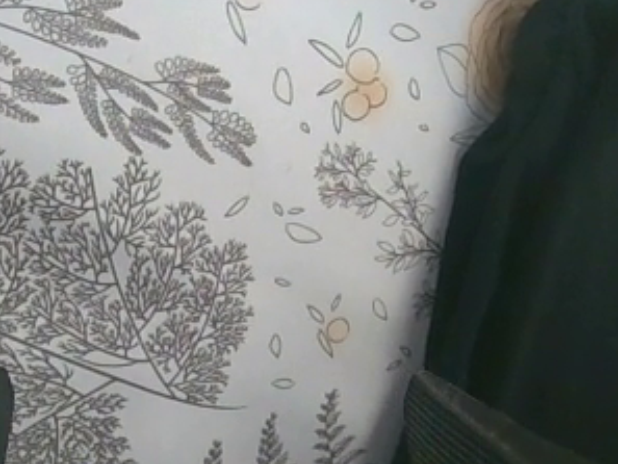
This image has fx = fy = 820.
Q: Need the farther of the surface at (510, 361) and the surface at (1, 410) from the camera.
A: The surface at (510, 361).
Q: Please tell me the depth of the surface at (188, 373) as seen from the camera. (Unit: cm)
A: It's 21.2 cm away.
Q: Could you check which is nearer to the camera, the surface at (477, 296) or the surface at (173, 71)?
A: It looks like the surface at (173, 71) is nearer.
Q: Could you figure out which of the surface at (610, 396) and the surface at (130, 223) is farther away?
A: The surface at (610, 396) is deeper.
